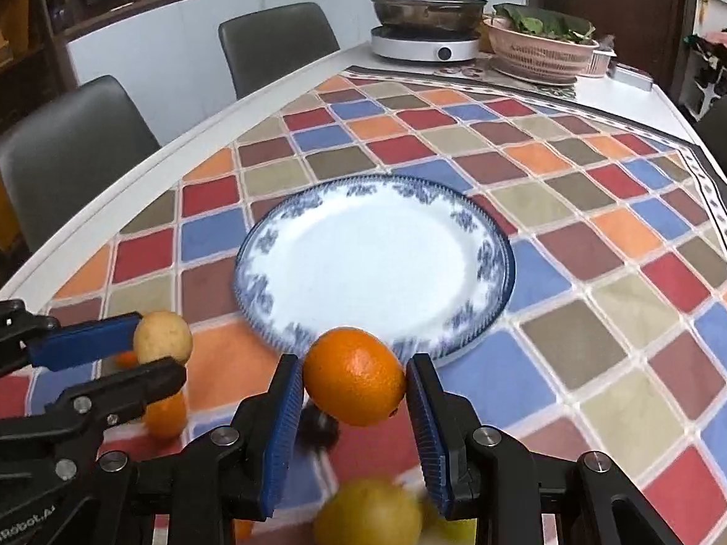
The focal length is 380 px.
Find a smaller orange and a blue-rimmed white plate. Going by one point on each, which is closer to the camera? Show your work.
Smaller orange: at (164, 418), depth: about 19.0 cm
Blue-rimmed white plate: at (402, 259), depth: about 30.0 cm
Compare the depths: 19.0 < 30.0
Closer to the camera: smaller orange
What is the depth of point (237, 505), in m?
0.063
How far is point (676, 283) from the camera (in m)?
0.258
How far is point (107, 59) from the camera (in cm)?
74.6
